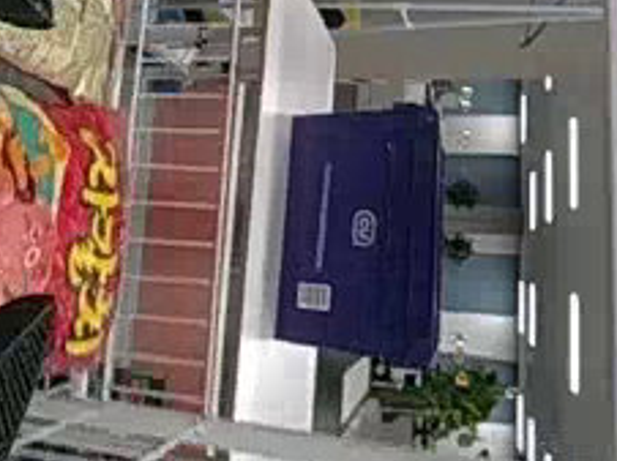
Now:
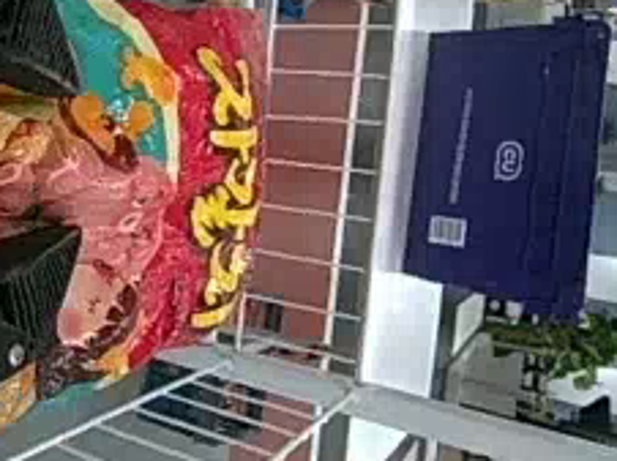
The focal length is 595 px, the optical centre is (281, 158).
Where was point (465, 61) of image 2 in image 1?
[322, 140]
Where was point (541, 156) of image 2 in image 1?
[391, 224]
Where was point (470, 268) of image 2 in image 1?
[336, 329]
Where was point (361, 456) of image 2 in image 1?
out of view
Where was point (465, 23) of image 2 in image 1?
[325, 105]
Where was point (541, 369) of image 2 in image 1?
[428, 431]
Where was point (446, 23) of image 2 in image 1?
[307, 106]
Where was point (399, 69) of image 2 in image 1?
[264, 147]
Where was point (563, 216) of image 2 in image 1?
[411, 276]
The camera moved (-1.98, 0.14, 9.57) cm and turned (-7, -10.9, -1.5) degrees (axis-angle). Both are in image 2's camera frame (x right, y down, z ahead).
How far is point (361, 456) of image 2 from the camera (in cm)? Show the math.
Match in image 1: out of view, so can't triangulate
Estimated depth ≈ 106.1 cm
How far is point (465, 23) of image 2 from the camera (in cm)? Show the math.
Match in image 1: (325, 105)
Lens distortion: small
Without the rotation = (325, 105) rotated by (7, 10.9, 1.5) degrees = (446, 30)
Parallax in x = 446 − 465 = -19 px
Pixels from centre = 446 − 281 = 165 px
Depth = (focal length × move right − pixels from centre × move ahead) ÷ parallax = (595 × (-1.98) − 165 × 9.57) ÷ (-19) = (-1178.1 − 1579.05) ÷ (-19) = -2757.15 ÷ (-19) = 145.1 cm
